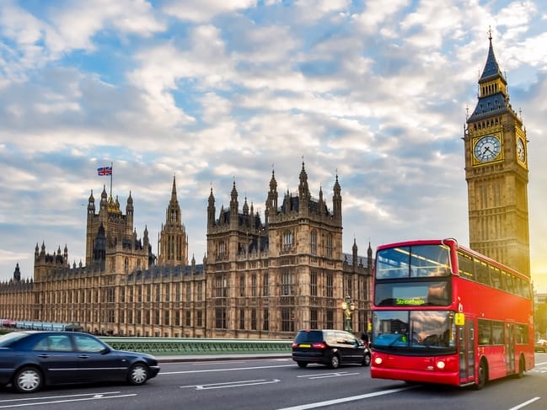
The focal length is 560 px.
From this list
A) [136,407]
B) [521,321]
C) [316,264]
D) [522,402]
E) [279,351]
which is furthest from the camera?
[316,264]

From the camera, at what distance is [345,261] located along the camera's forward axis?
66133 mm

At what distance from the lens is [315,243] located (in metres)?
60.4

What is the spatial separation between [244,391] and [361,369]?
11275mm

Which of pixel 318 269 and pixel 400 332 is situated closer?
pixel 400 332

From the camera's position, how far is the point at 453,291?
50.9 feet

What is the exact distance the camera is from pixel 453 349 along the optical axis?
1544 centimetres

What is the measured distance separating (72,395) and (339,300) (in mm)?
49882

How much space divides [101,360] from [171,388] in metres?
2.07

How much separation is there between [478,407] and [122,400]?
8593mm

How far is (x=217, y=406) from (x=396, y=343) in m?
5.89

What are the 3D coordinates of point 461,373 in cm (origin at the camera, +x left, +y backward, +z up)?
(-522, -1575, -469)

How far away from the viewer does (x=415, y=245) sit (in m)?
16.3

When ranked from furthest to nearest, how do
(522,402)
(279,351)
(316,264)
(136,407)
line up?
(316,264) → (279,351) → (522,402) → (136,407)

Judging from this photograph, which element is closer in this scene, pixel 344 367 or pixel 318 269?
pixel 344 367

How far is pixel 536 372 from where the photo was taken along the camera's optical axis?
2541cm

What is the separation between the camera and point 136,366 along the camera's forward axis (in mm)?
15952

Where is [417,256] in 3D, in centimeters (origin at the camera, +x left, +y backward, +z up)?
(-411, -1613, -147)

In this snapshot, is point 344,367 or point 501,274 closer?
point 501,274

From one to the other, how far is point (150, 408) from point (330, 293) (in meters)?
50.6

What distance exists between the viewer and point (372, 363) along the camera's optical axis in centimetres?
1662

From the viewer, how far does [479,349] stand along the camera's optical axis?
17239 millimetres

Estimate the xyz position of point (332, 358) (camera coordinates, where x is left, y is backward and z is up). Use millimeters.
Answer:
(-2581, -24739, -6718)
